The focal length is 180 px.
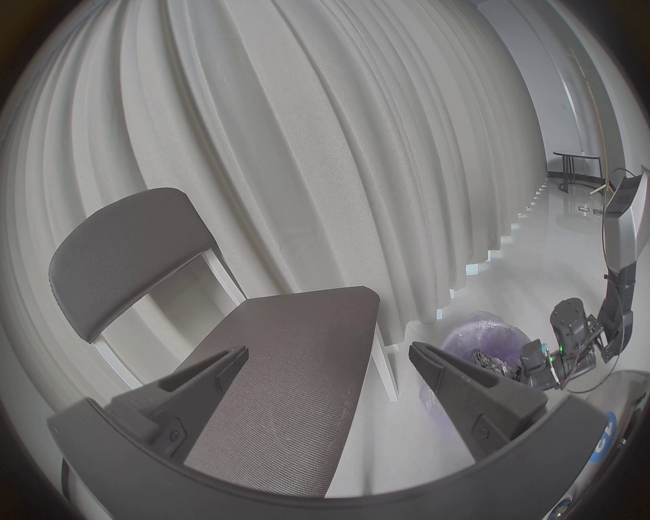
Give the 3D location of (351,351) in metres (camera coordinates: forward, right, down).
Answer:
(0.200, 0.035, 0.112)

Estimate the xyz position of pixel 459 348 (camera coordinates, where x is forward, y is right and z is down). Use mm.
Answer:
(311, 311, 202)

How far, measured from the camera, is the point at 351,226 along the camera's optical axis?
45.8cm

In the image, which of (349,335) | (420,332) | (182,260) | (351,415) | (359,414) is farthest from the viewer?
(420,332)

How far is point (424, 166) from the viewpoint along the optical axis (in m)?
0.439

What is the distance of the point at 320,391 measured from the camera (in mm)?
164

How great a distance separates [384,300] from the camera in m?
0.528

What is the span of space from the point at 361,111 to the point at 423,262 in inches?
18.90

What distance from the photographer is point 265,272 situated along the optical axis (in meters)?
0.451

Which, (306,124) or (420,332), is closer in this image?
(306,124)

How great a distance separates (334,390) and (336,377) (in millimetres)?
16

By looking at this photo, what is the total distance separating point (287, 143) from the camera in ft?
1.310

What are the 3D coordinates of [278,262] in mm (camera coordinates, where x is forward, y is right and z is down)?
(402, -104, 6)

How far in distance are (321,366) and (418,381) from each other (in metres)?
0.496

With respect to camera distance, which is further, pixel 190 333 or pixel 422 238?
pixel 422 238

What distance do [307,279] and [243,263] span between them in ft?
0.557

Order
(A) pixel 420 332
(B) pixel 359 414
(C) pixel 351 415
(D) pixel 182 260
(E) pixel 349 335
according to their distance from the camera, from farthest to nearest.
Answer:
(A) pixel 420 332
(B) pixel 359 414
(D) pixel 182 260
(E) pixel 349 335
(C) pixel 351 415

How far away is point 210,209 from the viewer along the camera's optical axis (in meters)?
0.378

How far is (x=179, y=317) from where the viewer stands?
0.382 metres

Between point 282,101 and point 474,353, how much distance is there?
2.563ft

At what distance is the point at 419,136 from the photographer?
408 mm

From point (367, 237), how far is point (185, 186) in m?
0.488
